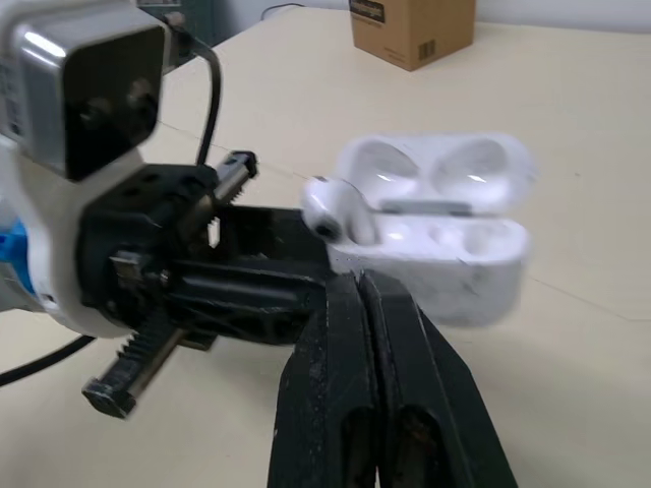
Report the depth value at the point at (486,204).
11.2 cm

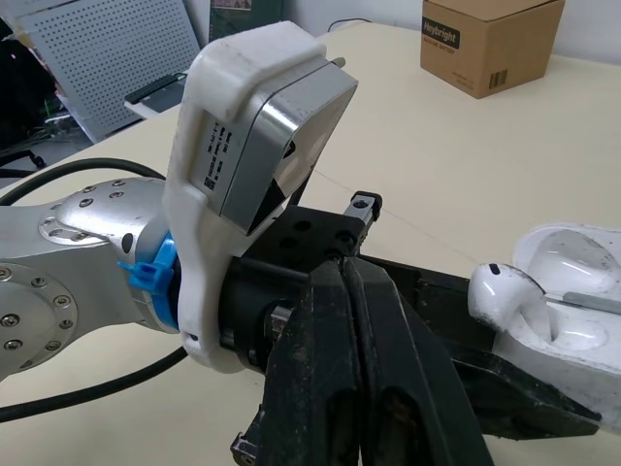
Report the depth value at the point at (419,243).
34.9 cm

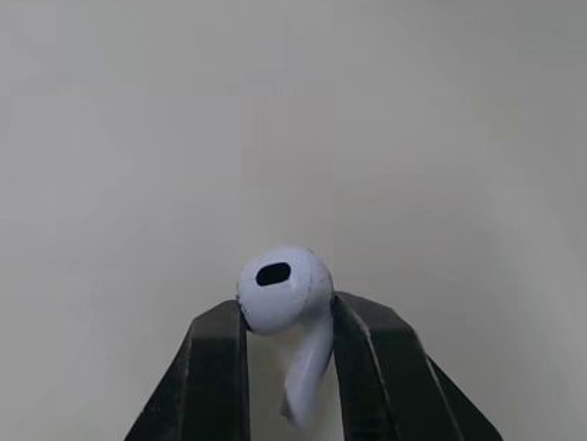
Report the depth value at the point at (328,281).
9.5 cm

